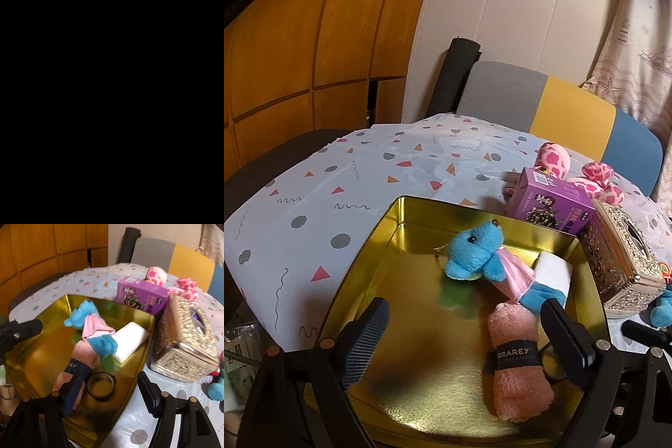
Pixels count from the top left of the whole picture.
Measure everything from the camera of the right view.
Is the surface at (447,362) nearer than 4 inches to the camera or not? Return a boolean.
False
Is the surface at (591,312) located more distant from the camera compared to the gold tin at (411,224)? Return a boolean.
False
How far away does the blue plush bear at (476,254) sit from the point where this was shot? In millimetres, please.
That's 216 millimetres.
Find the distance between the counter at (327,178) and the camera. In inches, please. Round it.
Around 16 inches.
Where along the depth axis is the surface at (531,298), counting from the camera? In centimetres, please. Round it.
20 centimetres from the camera.
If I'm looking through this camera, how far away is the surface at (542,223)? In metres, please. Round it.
Approximately 0.29 metres.
